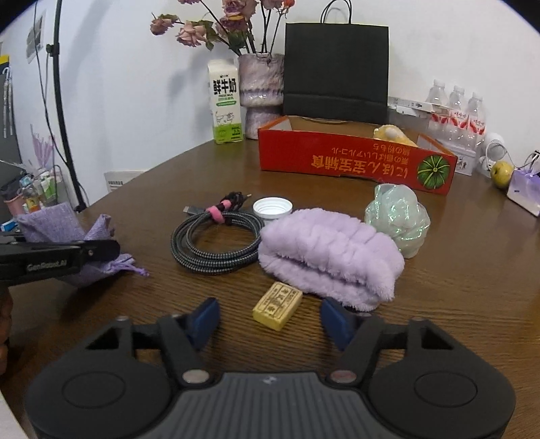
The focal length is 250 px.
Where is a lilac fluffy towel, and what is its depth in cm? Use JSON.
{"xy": [321, 252], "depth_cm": 15.6}
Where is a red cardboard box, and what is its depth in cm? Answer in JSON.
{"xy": [293, 144], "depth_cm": 37.2}
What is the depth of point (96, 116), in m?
0.894
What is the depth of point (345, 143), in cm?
34.9
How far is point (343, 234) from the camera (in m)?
0.164
